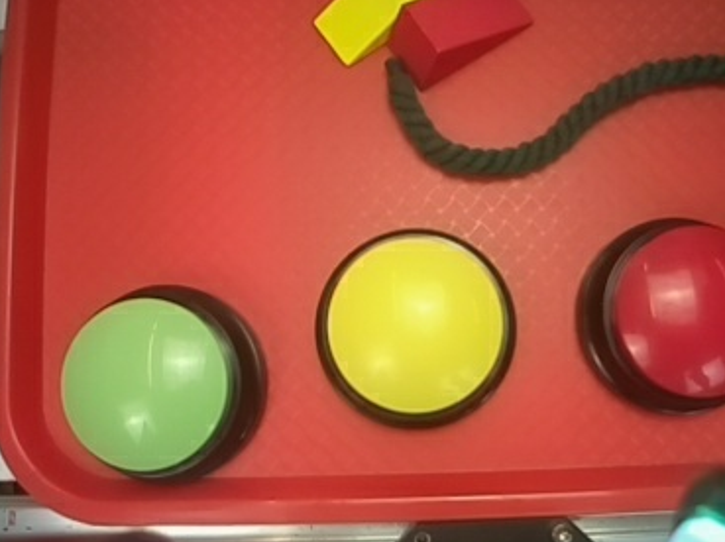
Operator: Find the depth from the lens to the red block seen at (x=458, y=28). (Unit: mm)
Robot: around 291 millimetres
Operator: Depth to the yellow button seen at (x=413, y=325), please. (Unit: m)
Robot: around 0.259 metres
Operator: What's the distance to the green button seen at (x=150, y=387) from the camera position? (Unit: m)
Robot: around 0.250 metres
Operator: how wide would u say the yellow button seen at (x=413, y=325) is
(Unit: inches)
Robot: around 3.1 inches
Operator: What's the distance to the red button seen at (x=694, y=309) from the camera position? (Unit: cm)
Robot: around 26.4 centimetres
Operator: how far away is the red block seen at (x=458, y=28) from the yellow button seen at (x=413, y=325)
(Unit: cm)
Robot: around 14.1 centimetres
